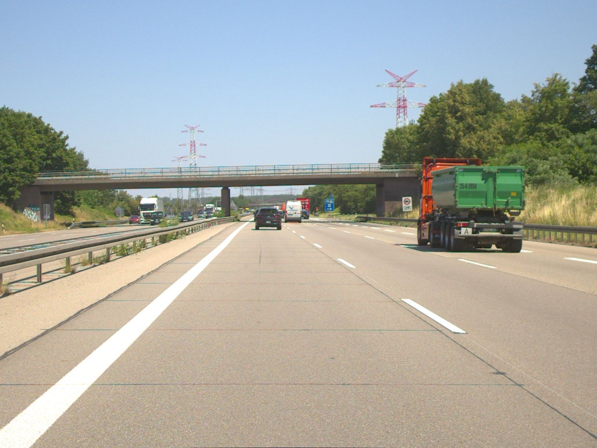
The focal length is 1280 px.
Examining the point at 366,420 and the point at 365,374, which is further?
the point at 365,374

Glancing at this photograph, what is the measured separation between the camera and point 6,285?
73.8 feet

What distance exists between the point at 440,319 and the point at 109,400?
852cm

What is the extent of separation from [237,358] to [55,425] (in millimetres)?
4078

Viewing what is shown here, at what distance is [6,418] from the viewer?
9151 millimetres

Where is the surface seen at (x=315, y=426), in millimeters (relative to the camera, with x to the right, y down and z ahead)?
(117, 1415, 9025)

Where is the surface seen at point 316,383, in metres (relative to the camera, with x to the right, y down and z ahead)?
(0.16, 1.39, 11.19)

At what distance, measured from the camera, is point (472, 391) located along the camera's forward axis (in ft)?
35.8

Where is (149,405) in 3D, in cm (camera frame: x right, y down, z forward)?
(-115, 139, 986)

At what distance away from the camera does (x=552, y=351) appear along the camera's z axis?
13.8 m

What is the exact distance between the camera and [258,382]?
1127 centimetres

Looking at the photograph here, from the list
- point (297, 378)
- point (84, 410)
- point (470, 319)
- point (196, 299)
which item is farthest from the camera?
point (196, 299)

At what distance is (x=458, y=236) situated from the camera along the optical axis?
48.6 m

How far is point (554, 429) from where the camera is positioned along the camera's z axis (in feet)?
29.3

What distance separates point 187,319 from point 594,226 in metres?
42.6

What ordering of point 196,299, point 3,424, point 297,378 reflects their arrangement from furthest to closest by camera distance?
point 196,299
point 297,378
point 3,424

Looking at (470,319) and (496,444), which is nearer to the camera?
(496,444)

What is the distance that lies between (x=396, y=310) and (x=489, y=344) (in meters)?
4.85

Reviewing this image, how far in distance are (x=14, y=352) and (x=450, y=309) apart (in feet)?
27.2

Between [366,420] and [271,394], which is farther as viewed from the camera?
[271,394]

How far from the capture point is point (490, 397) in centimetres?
1042

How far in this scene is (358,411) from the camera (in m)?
9.74

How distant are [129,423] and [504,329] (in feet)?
27.3
